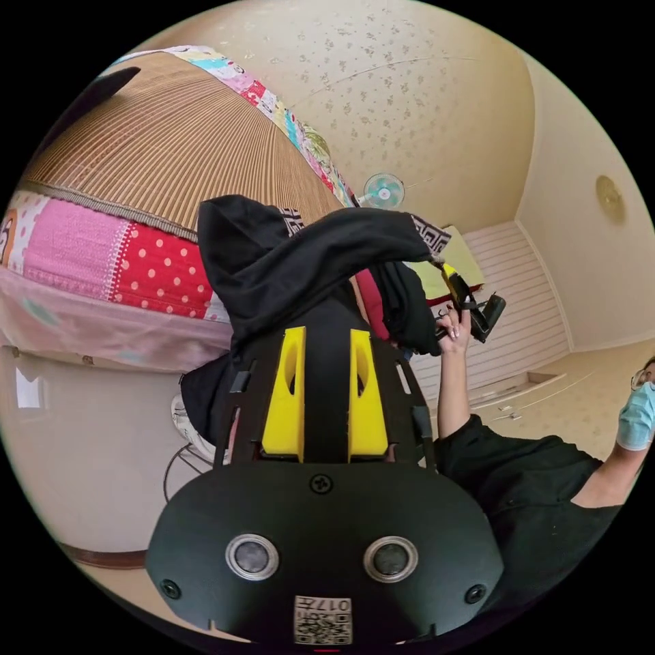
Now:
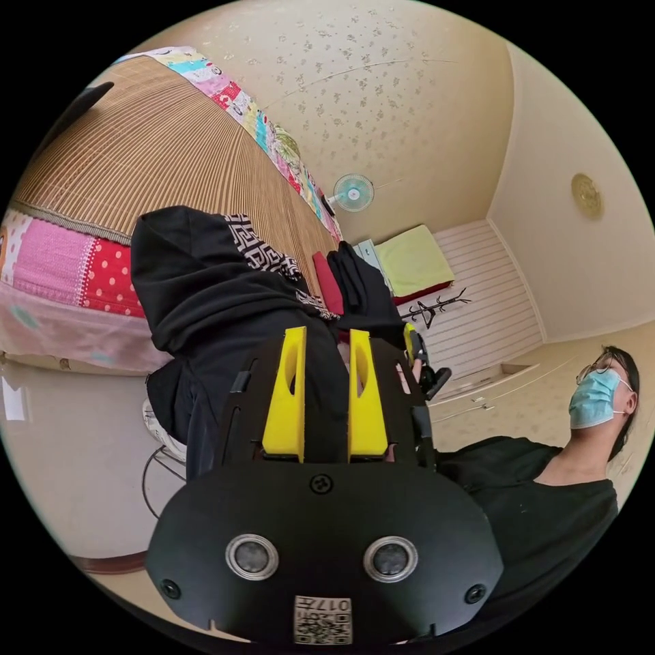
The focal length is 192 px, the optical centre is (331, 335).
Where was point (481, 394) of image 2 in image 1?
[507, 403]
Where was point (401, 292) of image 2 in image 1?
[432, 294]
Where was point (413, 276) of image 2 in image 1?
[443, 278]
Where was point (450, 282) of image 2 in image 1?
[480, 286]
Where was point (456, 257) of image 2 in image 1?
[486, 260]
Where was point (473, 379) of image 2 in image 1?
[498, 387]
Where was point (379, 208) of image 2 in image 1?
[408, 208]
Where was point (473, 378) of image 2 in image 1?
[498, 386]
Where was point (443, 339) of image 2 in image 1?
[471, 344]
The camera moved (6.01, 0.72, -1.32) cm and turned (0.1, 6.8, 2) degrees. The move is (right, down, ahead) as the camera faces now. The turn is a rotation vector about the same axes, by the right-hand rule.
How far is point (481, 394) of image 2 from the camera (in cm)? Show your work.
Match in image 1: (507, 403)
Lens distortion: too large to triangulate
Depth ≈ 137.8 cm
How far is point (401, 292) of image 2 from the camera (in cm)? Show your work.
Match in image 1: (432, 294)
Lens distortion: too large to triangulate
Depth ≈ 239.4 cm
